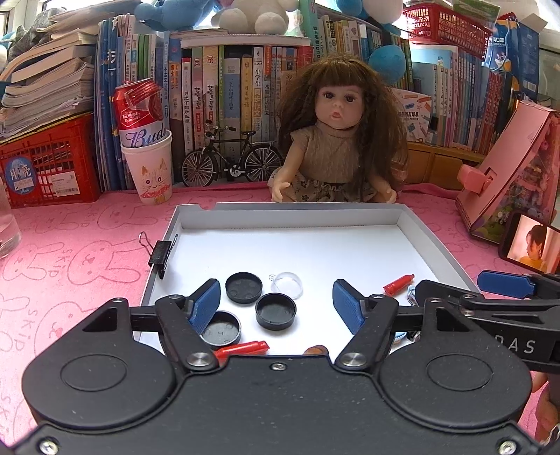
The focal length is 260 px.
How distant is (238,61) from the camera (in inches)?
14.32

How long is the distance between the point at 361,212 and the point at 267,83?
251 mm

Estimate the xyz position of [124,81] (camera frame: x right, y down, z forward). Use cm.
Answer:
(-23.2, -20.9, 30.3)

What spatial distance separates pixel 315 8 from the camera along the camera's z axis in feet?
1.098

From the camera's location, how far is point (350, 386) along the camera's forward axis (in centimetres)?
5.0

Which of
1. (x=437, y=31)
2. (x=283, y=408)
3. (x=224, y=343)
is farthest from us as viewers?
(x=437, y=31)

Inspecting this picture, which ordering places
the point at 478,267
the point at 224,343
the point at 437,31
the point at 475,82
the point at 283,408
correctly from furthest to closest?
the point at 475,82, the point at 437,31, the point at 478,267, the point at 224,343, the point at 283,408

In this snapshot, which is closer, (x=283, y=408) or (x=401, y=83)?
(x=283, y=408)

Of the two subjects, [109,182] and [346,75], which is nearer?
[346,75]

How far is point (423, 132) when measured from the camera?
1.406ft

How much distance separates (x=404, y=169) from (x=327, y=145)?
0.502ft

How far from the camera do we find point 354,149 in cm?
34.4

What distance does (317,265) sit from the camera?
0.880 feet

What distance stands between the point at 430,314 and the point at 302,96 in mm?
315

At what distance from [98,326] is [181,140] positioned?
15.18 inches

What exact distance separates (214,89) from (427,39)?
0.464 meters

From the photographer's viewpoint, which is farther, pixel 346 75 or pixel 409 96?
pixel 409 96

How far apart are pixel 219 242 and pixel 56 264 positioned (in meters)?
0.214

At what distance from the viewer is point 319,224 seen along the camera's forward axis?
0.325 m

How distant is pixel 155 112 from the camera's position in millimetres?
293

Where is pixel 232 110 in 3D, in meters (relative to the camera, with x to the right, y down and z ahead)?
(-0.075, -0.182, 0.404)

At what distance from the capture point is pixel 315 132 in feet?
1.133

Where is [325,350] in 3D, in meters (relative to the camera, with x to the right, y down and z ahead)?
(0.034, 0.094, 0.169)
